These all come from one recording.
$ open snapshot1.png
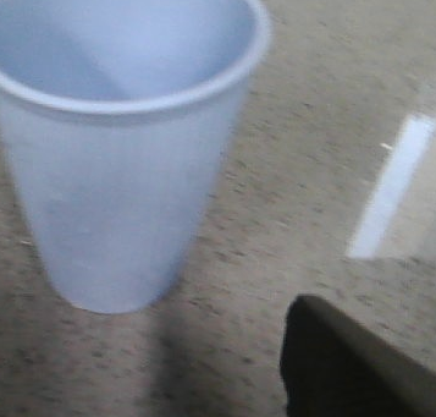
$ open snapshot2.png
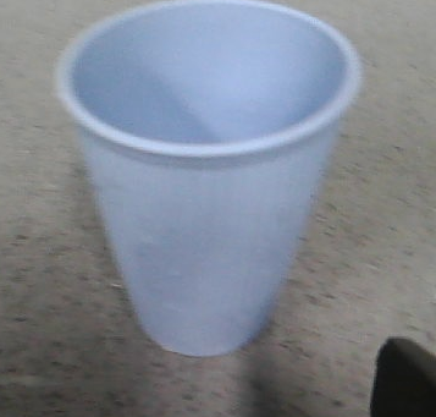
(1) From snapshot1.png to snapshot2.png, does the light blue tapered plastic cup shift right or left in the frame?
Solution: right
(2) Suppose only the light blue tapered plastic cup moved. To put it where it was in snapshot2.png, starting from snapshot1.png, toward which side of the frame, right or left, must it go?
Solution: right
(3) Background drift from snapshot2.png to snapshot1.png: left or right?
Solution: left
